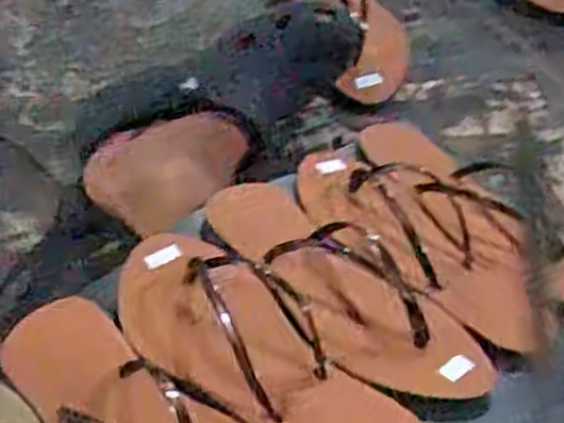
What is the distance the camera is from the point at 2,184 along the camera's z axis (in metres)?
0.717

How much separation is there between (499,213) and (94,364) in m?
0.336

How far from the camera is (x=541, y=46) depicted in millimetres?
842

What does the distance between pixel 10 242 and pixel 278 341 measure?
0.916ft

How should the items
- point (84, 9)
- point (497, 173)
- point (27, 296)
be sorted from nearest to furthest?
1. point (27, 296)
2. point (497, 173)
3. point (84, 9)

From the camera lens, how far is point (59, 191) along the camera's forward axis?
71.4 cm

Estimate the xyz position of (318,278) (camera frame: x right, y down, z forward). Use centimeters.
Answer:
(2.4, 4.4, 55.9)

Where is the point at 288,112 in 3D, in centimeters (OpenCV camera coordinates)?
(0.6, -8.7, 74.6)

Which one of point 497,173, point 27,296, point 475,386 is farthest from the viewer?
point 497,173

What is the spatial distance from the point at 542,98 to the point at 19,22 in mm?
506

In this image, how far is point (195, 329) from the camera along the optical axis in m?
0.525

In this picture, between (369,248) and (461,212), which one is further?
(461,212)

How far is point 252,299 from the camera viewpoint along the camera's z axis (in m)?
0.530

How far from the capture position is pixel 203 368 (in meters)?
0.503

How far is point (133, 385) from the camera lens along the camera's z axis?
20.15 inches

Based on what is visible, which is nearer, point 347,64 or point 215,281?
point 215,281

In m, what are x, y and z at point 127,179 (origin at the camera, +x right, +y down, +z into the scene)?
(-0.124, -0.026, 0.675)

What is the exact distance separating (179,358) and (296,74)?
13.22 inches

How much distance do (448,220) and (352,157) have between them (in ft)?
0.312

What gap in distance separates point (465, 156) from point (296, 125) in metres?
0.153

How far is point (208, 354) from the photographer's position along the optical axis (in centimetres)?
50.9

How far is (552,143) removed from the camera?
779 mm
